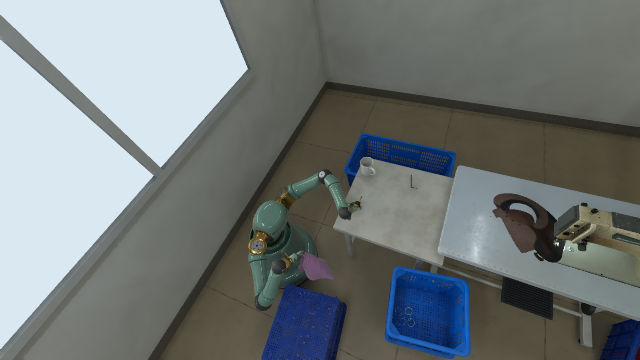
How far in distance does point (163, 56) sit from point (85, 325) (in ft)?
4.745

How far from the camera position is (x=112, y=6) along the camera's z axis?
46.04 inches

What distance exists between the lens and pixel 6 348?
44.34 inches

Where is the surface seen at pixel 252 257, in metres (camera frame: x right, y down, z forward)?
(-0.346, 0.398, 1.418)

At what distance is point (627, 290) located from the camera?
1.128 meters

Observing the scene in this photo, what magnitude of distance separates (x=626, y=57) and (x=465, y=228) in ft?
6.305

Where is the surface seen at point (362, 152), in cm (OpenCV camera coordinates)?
(39.8, -25.8, 258.8)

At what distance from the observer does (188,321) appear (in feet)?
6.799

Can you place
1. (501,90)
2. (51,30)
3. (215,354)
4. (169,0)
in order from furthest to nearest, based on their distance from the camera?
(501,90)
(215,354)
(169,0)
(51,30)

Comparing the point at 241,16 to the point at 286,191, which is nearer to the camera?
the point at 286,191

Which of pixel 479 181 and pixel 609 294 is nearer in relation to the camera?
pixel 609 294

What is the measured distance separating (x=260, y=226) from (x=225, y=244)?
3.390 feet

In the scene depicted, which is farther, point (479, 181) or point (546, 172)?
point (546, 172)

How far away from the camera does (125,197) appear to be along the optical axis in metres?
1.437

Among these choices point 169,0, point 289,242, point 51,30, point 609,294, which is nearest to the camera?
point 51,30

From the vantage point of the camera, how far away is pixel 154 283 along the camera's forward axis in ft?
5.775

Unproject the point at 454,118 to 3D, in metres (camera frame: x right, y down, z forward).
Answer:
(1.355, -0.619, 2.782)

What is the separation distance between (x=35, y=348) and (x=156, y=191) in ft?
2.784

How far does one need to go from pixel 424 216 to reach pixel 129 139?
5.135 feet

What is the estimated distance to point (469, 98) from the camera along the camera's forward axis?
2708mm

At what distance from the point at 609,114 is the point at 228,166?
10.335 feet

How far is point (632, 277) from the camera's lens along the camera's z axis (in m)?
1.149

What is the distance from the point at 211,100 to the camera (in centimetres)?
178.5
